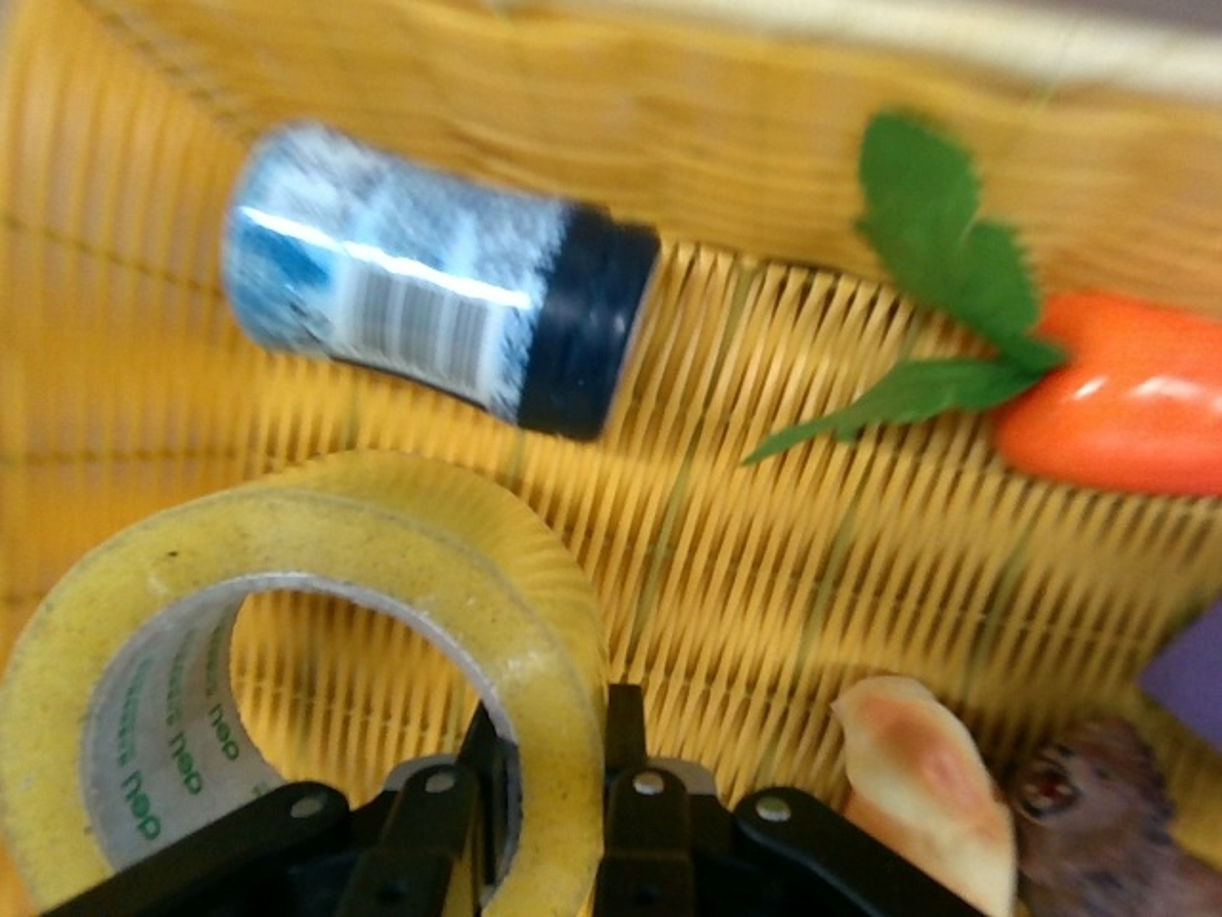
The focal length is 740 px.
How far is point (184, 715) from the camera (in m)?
0.16
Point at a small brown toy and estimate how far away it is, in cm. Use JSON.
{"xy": [1089, 812], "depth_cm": 16.9}
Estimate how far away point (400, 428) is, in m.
0.20
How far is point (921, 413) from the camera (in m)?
0.16
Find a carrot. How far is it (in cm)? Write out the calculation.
Location: (1117, 411)
Endpoints: (1103, 487), (1121, 299)
Apparent size = sqrt((1121 - 1103)^2 + (487 - 299)^2) = 189 px
True size ≈ 3.9 cm
Depth = focal length * true size / apparent size = 740 * 3.9 / 189 = 15.3 cm
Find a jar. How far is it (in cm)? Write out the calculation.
Location: (442, 289)
Endpoints: (226, 214), (634, 341)
Apparent size = sqrt((634 - 226)^2 + (341 - 214)^2) = 427 px
True size ≈ 7.9 cm
Depth = focal length * true size / apparent size = 740 * 7.9 / 427 = 13.7 cm
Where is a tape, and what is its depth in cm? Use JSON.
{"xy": [382, 572], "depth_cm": 12.1}
